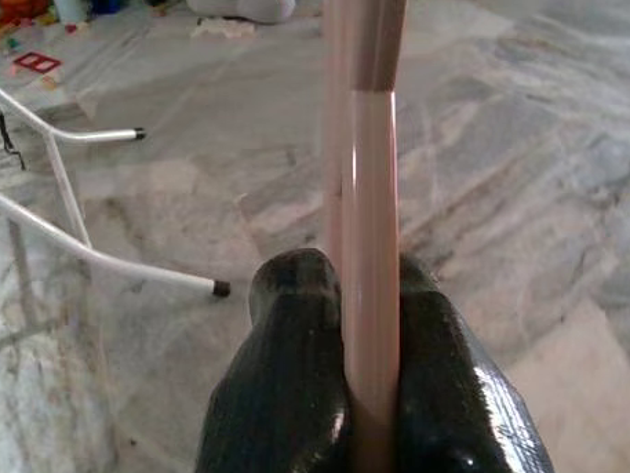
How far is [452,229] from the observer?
1.098 m

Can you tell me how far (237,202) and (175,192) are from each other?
0.143 m

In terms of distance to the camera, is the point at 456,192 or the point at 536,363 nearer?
the point at 536,363

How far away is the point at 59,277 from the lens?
3.444 feet

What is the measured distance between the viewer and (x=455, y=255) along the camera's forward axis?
1.051 metres

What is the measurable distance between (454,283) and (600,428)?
31.7 centimetres

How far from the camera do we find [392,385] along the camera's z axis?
0.062 m

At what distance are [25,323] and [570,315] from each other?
0.945 meters

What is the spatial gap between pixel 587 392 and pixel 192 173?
87.4 cm

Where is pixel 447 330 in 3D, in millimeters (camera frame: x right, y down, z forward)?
(15, 11, 66)

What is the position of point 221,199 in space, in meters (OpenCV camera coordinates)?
(-0.197, -0.077, 1.178)

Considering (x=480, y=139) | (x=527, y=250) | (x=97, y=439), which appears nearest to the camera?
(x=97, y=439)

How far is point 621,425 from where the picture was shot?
0.822m

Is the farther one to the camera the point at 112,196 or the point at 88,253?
the point at 112,196

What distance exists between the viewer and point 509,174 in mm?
1211

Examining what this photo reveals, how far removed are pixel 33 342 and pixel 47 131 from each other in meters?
0.437

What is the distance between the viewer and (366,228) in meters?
0.065

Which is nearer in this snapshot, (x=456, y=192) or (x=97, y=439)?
(x=97, y=439)

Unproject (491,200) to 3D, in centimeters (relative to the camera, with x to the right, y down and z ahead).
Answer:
(35.8, -7.1, 115.6)

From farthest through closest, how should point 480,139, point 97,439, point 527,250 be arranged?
point 480,139 > point 527,250 > point 97,439

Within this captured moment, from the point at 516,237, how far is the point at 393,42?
3.548 feet

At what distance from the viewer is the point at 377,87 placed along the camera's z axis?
0.216ft

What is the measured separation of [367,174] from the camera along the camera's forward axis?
65mm
